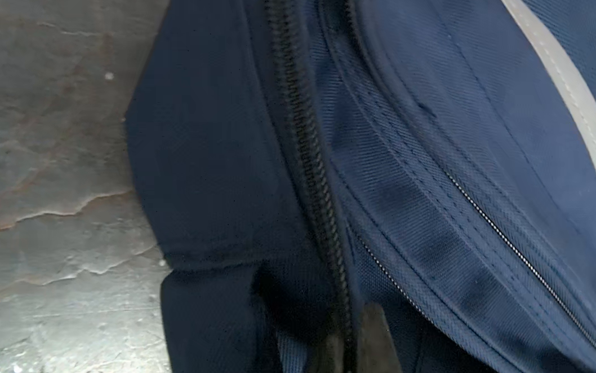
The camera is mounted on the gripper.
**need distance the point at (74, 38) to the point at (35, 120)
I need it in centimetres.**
I'd say 2.8 cm.

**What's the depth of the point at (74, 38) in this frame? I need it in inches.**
It's roughly 5.2 in from the lens.

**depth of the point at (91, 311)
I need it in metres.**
Maybe 0.149 m.

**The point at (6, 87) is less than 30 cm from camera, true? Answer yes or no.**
Yes

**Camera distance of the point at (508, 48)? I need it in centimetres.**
Roughly 13.3 cm.

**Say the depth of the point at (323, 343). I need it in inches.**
Somewhere near 3.4 in.

